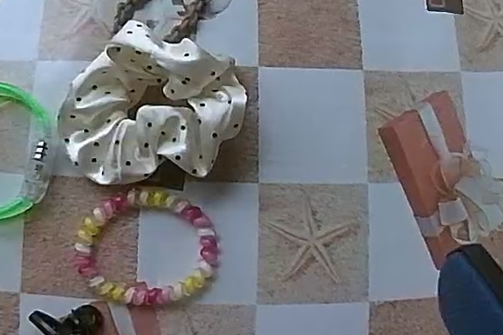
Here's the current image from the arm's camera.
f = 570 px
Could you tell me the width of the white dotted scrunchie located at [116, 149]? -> It measures about 83 millimeters.
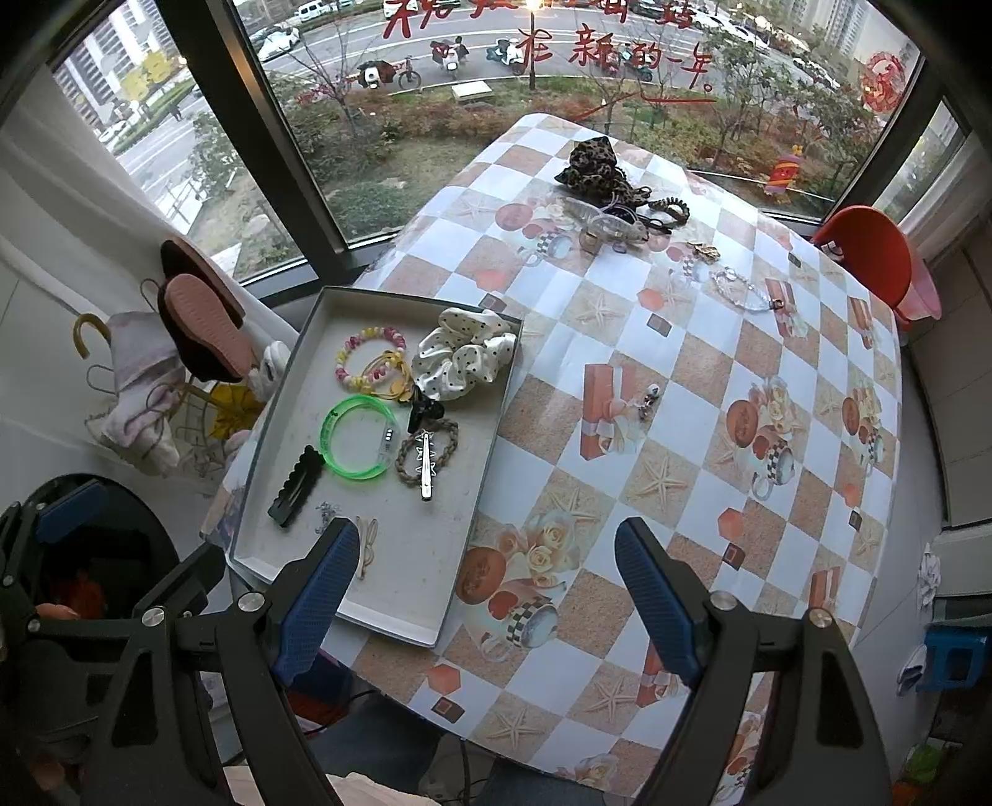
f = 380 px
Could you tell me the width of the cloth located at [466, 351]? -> It measures about 96 millimeters.
